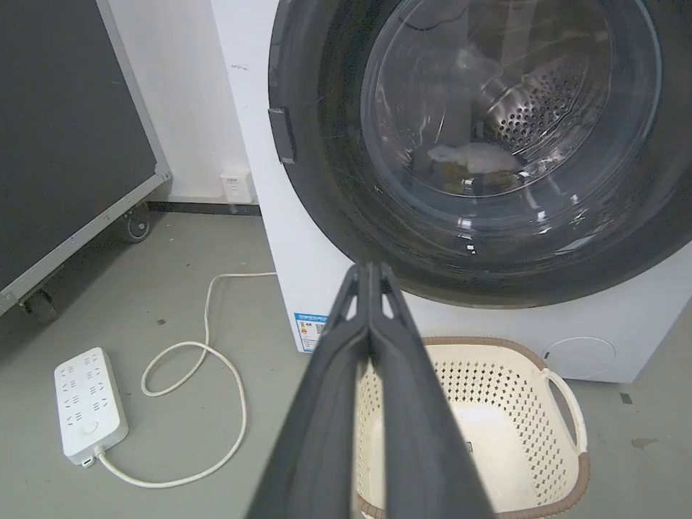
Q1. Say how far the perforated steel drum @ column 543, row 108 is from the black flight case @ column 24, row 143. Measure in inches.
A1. 38.8in.

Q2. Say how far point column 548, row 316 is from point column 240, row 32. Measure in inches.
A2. 21.9in.

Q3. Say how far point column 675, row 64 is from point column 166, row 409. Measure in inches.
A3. 34.8in.

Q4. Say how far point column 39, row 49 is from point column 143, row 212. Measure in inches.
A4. 21.0in.

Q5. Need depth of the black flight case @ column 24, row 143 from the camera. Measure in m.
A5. 0.760m.

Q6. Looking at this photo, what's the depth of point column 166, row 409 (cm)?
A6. 68.6cm.

